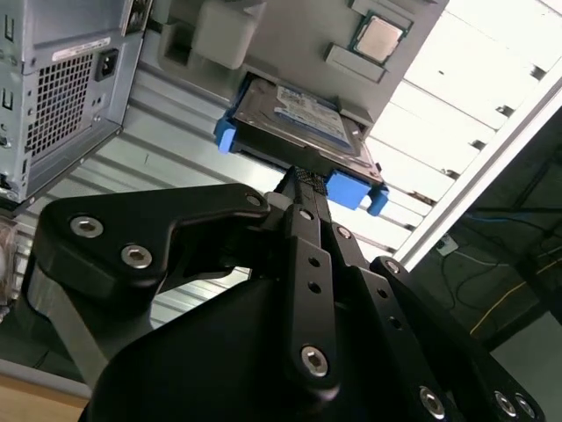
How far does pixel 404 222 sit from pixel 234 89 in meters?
0.25

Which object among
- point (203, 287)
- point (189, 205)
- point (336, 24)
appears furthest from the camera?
point (203, 287)

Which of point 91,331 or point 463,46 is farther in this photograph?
point 463,46

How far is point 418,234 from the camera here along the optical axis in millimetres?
431

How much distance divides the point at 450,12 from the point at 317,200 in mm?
266

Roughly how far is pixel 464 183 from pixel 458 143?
0.164 feet

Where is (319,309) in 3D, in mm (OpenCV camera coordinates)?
(9, 22, 77)

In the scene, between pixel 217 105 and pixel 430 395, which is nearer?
pixel 430 395

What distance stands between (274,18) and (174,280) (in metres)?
0.28

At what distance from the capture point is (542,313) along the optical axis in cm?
157.6

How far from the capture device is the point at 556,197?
1.29m

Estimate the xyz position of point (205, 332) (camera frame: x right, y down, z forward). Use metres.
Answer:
(-0.014, 0.024, 0.067)

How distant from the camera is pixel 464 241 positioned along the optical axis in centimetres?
142.7

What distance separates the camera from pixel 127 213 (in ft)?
0.27

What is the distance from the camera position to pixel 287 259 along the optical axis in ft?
0.30

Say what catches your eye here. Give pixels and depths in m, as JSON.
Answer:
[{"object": "disk", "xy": [299, 119], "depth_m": 0.249}]

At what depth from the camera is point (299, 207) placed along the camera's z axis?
0.13m

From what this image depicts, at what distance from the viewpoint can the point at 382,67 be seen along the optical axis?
318 mm
